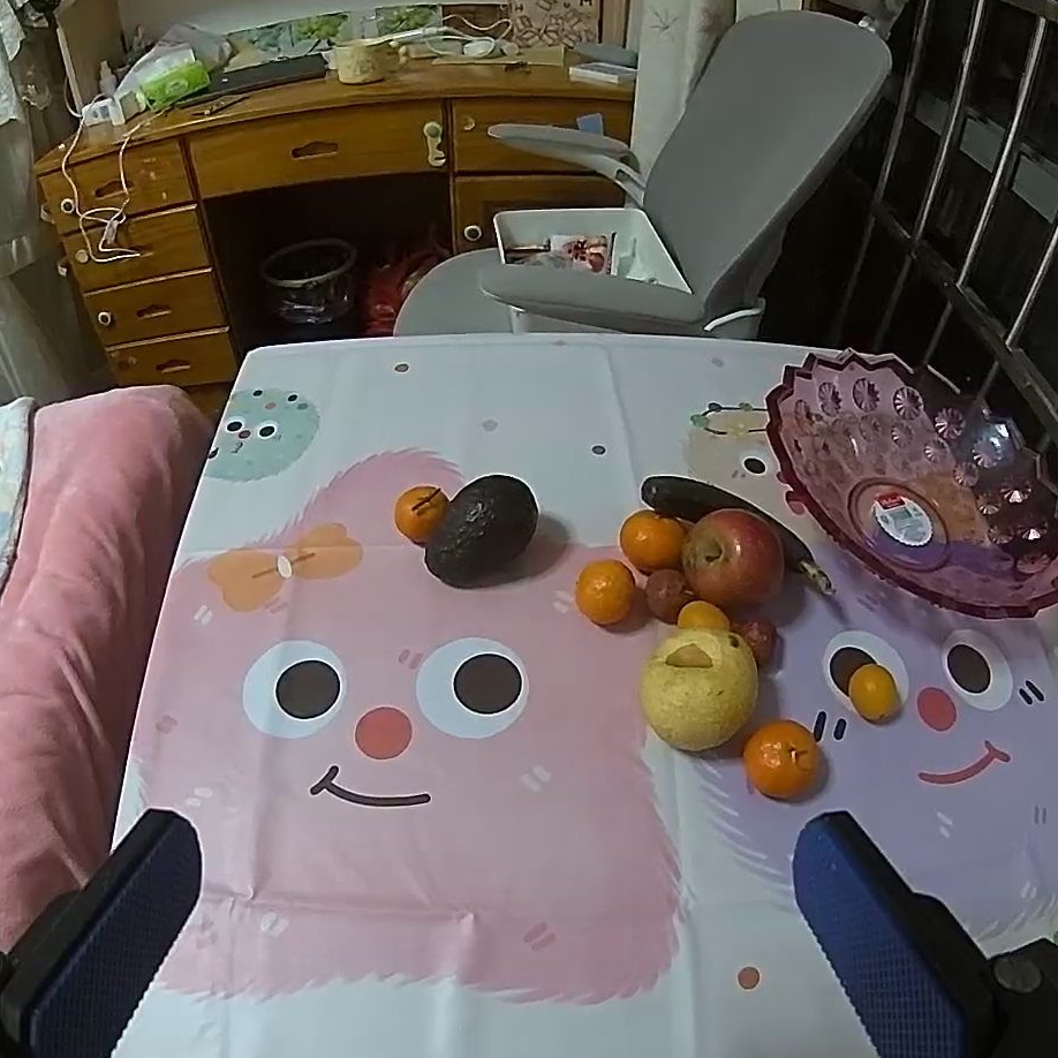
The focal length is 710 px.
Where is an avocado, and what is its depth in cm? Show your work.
Location: (490, 520)
Opposite edges: (446, 583), (519, 481)
Span in the image = √((519 − 446)² + (583 − 481)²) = 125 px
Actual span ≈ 8.2 cm
Distance from the camera = focal length × actual span ÷ span in the image = 710 × 8.2 ÷ 125 = 46.6 cm
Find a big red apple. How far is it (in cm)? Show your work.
Location: (733, 561)
Opposite edges: (723, 510), (742, 607)
Span in the image = √((742 − 723)² + (607 − 510)²) = 99 px
Actual span ≈ 6.1 cm
Distance from the camera = focal length × actual span ÷ span in the image = 710 × 6.1 ÷ 99 = 43.7 cm
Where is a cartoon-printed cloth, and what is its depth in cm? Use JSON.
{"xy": [490, 931], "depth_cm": 35.3}
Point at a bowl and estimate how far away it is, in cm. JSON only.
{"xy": [912, 473], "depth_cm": 52.9}
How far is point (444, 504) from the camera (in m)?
0.48
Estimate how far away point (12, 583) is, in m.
0.66
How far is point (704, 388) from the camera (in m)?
0.59
